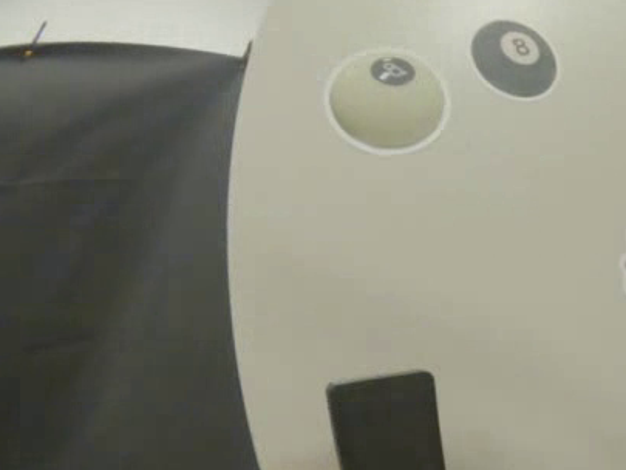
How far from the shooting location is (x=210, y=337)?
119.2cm

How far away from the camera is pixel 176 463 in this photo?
42.22 inches

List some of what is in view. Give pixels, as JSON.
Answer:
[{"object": "dark rectangular handle", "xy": [391, 464]}, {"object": "pale round ball", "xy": [385, 101]}, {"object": "black eight ball", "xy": [513, 61]}]

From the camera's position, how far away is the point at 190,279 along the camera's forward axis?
3.997 feet

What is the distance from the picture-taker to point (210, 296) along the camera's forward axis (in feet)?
4.008

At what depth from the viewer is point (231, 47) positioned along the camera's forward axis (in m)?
1.412

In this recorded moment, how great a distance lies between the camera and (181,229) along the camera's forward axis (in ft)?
4.080

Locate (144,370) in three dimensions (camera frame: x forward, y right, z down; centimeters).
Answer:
(112.3, -42.4, 30.7)

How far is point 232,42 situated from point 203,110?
0.274 metres

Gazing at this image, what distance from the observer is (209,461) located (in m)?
1.094

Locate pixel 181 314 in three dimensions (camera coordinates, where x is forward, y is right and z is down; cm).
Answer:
(118.7, -32.6, 18.5)

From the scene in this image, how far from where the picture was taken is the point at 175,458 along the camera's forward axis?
3.527ft
